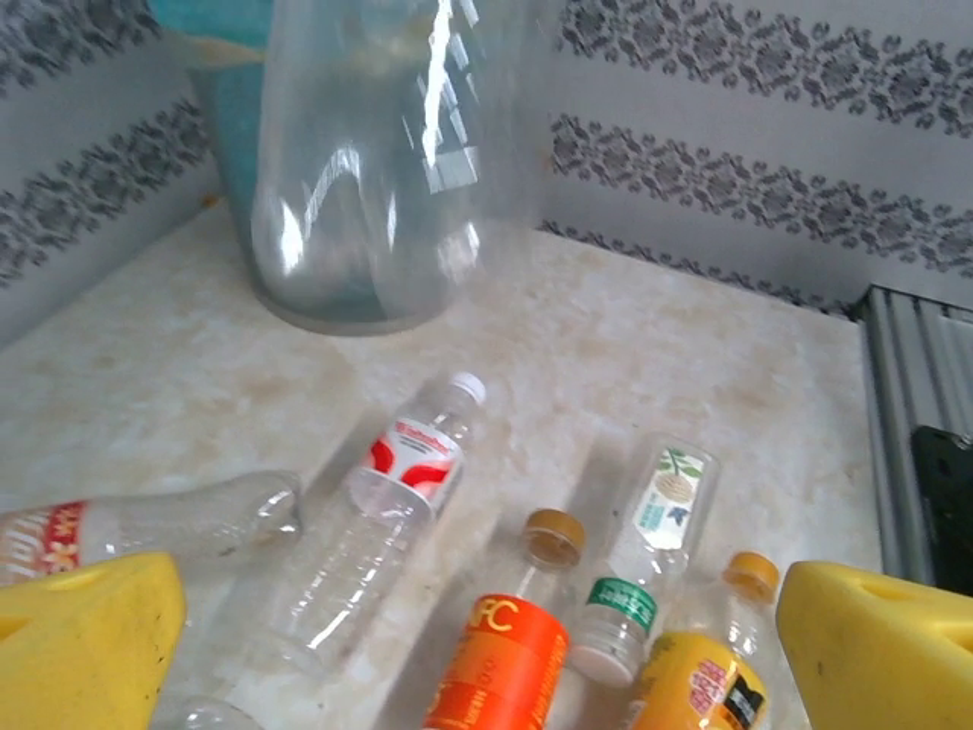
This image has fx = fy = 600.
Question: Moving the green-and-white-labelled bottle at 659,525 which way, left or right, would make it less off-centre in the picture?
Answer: left

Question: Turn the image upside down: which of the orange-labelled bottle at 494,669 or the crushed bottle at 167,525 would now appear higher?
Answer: the orange-labelled bottle

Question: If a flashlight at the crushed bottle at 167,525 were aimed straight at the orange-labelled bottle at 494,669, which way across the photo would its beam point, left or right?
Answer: right

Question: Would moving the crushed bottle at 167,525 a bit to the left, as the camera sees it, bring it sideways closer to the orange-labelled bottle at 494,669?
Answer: no

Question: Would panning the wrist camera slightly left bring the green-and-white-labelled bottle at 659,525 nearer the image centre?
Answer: no

